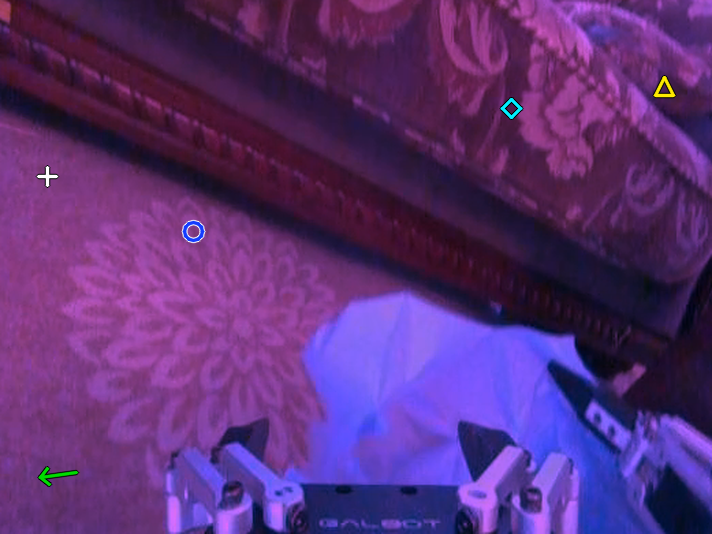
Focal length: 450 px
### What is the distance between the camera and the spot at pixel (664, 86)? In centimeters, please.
97.9 cm

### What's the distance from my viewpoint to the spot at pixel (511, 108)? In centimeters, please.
66.5 cm

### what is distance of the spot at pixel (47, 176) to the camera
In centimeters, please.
61.4 cm

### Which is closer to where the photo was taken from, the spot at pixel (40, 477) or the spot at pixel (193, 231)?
the spot at pixel (40, 477)

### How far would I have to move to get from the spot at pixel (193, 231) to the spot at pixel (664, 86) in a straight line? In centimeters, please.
99.2 cm

